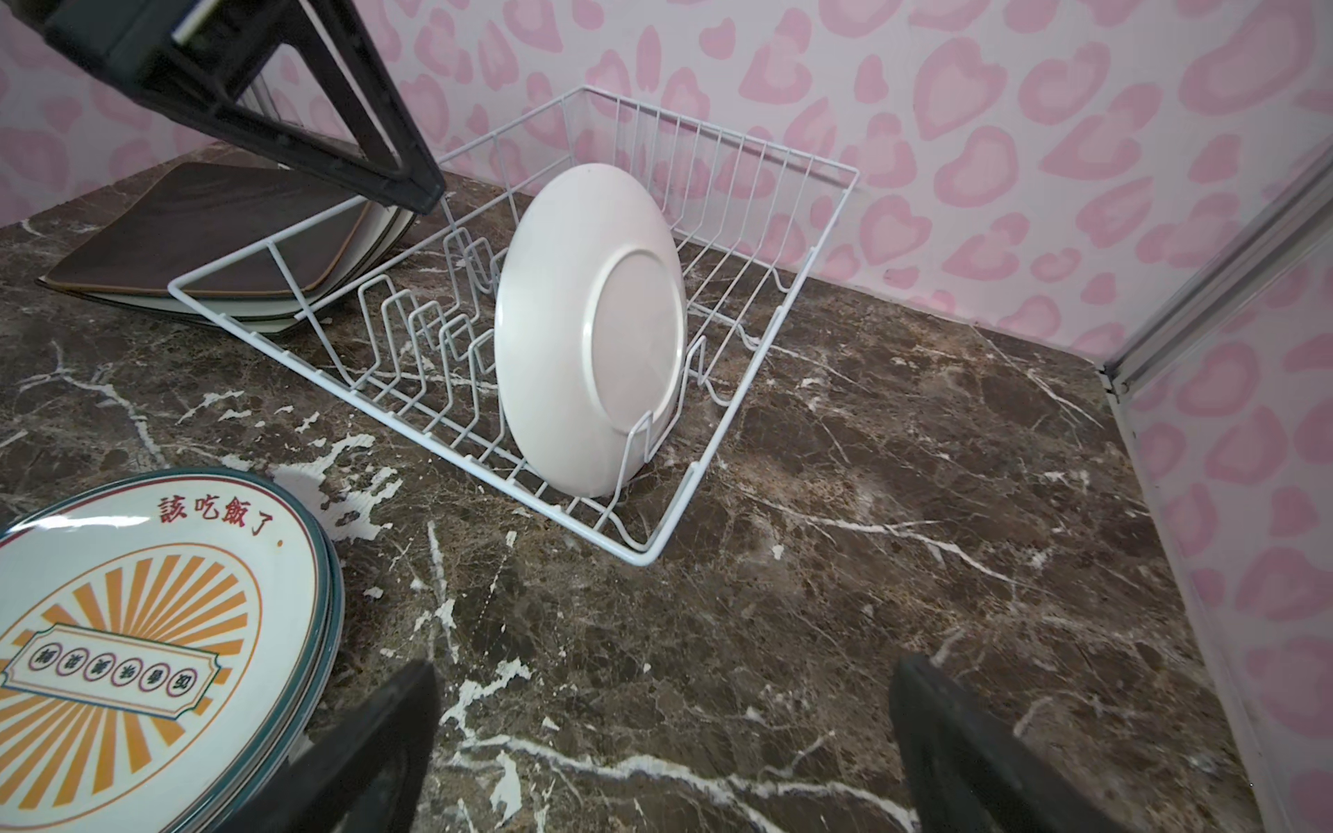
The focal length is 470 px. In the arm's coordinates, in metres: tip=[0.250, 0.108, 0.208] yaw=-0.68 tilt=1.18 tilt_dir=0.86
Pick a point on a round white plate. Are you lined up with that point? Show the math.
Round white plate: pixel (590, 296)
Spot straight below the gripper: (627, 784)
Offset right in the image ≈ -0.032 m
Offset up in the image ≈ 0.189 m
Image right, in the arm's axes = (cos(yaw), sin(yaw)) = (cos(-0.68), sin(-0.68)) = (0.778, -0.629)
Image up, in the arm's axes = (-sin(yaw), cos(yaw)) = (0.629, 0.778)
Move = offset right * image right + offset up * image up = -0.032 * (0.778, -0.629) + 0.189 * (0.629, 0.778) = (0.094, 0.167) m
Goal = tip + move = (0.250, 0.108) + (0.094, 0.167) = (0.344, 0.275) m
Distance to move = sqrt(0.094^2 + 0.167^2) = 0.192 m
Lined up (within 0.02 m)? 0.192 >= 0.02, so no
